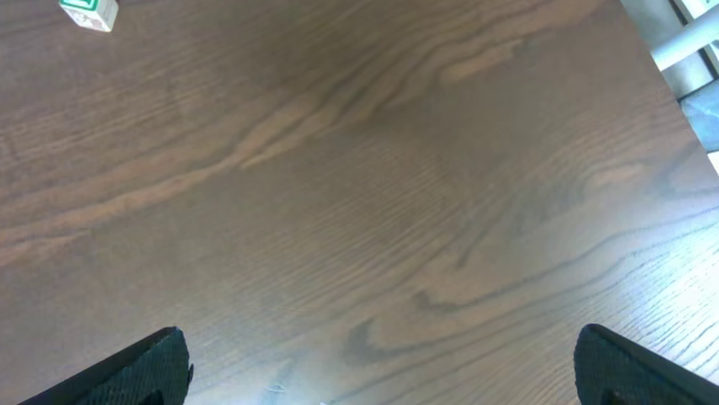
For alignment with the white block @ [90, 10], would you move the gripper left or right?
left
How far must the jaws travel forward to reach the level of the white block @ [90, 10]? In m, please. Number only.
0.314
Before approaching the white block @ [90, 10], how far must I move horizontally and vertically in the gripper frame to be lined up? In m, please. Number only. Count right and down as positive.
-0.252, -0.087
